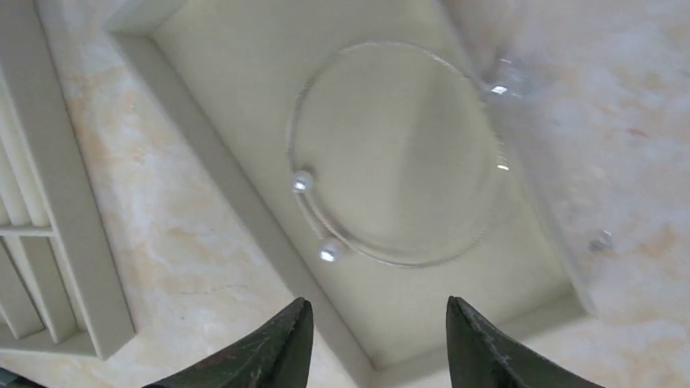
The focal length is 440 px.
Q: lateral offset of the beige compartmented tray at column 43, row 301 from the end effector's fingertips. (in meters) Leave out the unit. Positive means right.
-0.218
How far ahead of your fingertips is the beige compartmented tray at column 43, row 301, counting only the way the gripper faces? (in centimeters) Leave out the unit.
7.1
